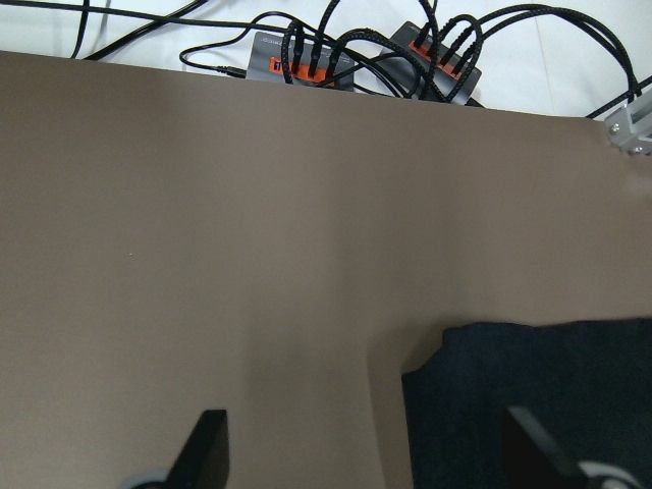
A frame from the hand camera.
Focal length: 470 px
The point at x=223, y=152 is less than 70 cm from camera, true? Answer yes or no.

Yes

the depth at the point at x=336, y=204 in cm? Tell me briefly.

Depth: 32.4 cm.

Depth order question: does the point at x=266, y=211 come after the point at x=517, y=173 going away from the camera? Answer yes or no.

No

